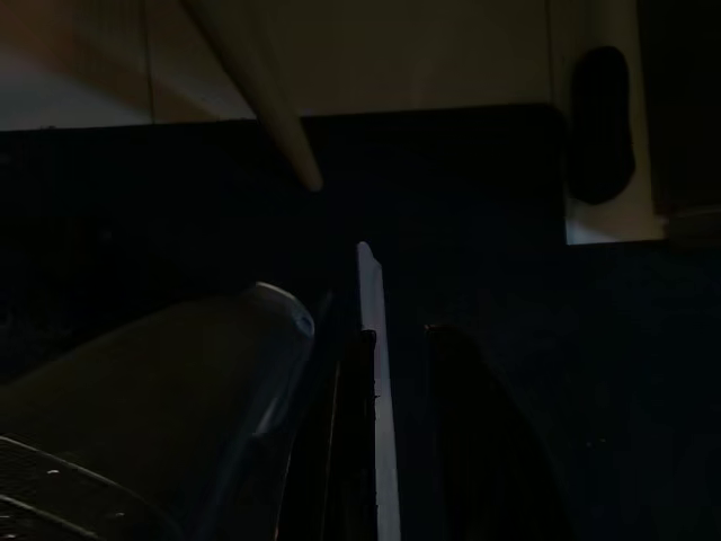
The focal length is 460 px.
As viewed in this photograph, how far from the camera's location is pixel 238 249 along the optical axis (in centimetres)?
63.1

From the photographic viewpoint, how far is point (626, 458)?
61.7 cm

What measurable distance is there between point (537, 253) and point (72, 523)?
0.612 meters

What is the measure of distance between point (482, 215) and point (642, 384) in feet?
1.048

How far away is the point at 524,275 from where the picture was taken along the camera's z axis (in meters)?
0.620

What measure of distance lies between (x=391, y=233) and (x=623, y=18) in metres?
0.445

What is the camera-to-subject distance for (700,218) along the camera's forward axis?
56.5 cm

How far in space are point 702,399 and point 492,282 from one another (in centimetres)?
33.2

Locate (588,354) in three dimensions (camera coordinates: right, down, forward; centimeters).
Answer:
(31.3, 12.2, 61.8)

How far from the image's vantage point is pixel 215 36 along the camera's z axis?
0.972 feet

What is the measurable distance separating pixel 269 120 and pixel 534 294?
41.7cm

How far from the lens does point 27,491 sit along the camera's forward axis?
0.100m

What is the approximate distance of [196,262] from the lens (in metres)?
0.635

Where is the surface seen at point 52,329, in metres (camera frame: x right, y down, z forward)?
(-0.429, 0.090, 0.635)

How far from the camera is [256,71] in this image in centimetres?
34.5

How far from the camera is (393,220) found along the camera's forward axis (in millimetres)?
624

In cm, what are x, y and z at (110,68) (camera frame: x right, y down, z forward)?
(-35.4, -28.1, 64.8)
